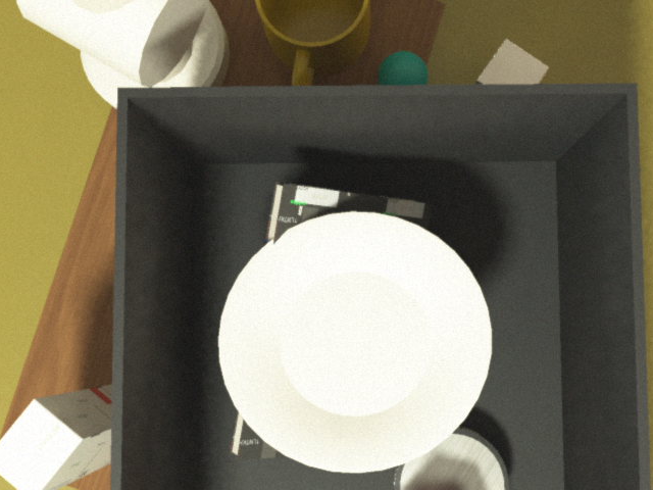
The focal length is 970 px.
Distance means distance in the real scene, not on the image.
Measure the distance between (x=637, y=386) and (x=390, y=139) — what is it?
0.248 m

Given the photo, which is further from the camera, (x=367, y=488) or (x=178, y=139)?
(x=367, y=488)

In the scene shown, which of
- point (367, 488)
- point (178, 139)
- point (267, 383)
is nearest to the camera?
point (267, 383)

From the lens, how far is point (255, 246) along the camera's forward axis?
2.531 feet

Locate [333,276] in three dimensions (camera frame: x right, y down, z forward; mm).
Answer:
(4, 21, 654)

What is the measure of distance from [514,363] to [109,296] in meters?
0.325

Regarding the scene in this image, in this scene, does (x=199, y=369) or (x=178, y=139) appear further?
(x=199, y=369)

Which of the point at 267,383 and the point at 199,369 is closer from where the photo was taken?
the point at 267,383

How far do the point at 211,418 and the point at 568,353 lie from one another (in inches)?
11.01

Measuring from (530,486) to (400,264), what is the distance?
225mm

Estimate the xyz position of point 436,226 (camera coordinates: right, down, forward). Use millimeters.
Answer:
(87, -15, 766)

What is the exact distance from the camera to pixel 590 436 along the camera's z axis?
0.651 m

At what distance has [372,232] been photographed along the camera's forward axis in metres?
0.654

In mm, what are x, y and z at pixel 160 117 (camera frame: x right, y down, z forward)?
(-105, -80, 616)

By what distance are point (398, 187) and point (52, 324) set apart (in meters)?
0.295

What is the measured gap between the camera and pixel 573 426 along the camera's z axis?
0.704 m

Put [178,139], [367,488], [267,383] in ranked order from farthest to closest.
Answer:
[367,488]
[178,139]
[267,383]

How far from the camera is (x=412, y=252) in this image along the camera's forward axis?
0.648 metres

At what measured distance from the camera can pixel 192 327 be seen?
760mm

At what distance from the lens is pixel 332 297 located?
2.126 feet

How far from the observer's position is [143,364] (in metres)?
0.598

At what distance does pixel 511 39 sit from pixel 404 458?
370mm

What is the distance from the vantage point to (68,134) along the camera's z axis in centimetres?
79.3
